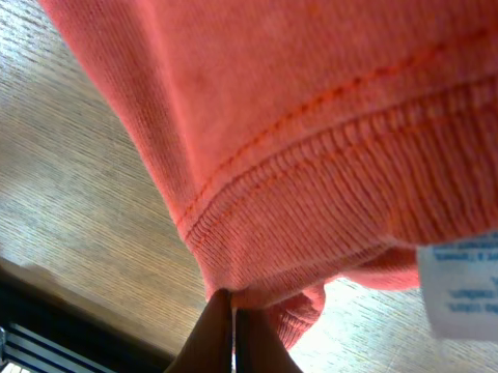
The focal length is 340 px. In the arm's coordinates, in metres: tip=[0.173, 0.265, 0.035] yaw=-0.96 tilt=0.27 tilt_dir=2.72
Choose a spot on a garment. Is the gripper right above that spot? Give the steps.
Garment: pixel (344, 124)
Going straight down, the gripper lands at: (260, 211)
Error right in the picture ≈ 0.023 m
Error up in the picture ≈ 0.051 m
Picture right, in the arm's axes = (cos(yaw), sin(yaw)) = (cos(-0.96), sin(-0.96)) = (0.574, -0.819)
Picture up, in the arm's axes = (-sin(yaw), cos(yaw)) = (0.819, 0.574)
Move = error right × picture right + error up × picture up = 0.023 × (0.574, -0.819) + 0.051 × (0.819, 0.574) = (0.055, 0.010) m
Goal = tip + move = (0.173, 0.265) + (0.055, 0.010) = (0.228, 0.275) m
Distance to move = √(0.055² + 0.010²) = 0.056 m
Lined up (within 0.02 m)? 0.056 ≥ 0.02, so no
